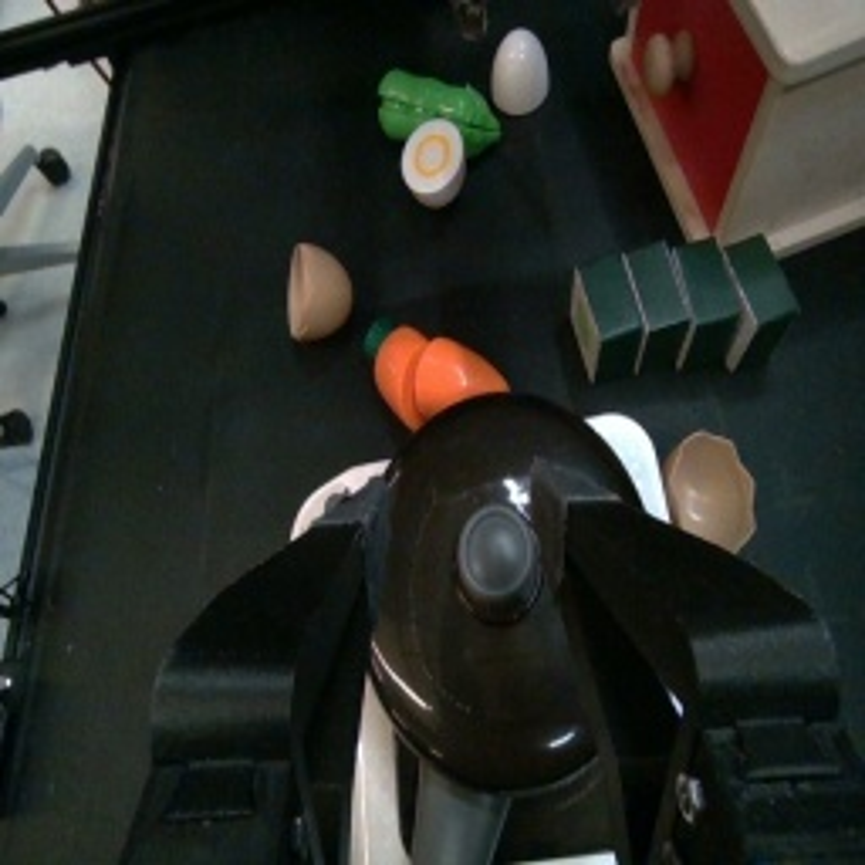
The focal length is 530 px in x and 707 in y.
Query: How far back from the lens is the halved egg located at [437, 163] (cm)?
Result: ~32.6 cm.
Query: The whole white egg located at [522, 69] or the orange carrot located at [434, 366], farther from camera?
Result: The whole white egg.
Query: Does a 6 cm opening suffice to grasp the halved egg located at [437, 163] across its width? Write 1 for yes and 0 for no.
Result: 1
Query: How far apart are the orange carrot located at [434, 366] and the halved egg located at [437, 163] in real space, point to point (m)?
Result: ~0.111 m.
